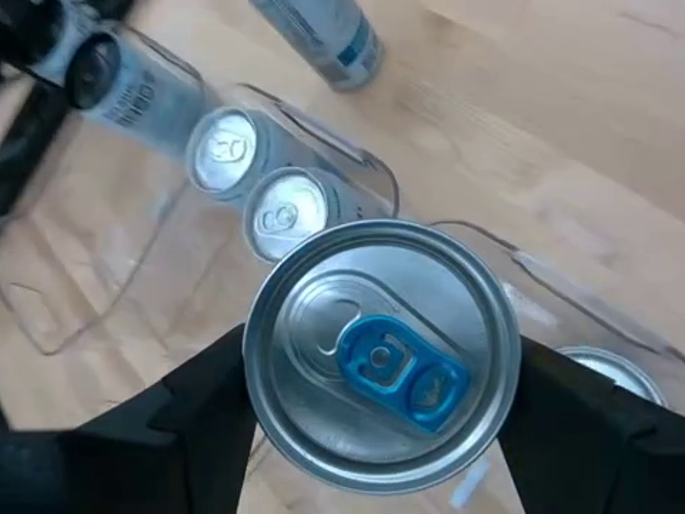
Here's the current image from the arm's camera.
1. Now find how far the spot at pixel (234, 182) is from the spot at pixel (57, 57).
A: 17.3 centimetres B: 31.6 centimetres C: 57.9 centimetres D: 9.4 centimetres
A
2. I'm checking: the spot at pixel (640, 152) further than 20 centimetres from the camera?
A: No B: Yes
B
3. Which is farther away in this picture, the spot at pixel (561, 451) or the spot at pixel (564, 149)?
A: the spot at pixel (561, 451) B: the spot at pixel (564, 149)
B
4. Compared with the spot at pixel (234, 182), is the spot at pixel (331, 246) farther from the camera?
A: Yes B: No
B
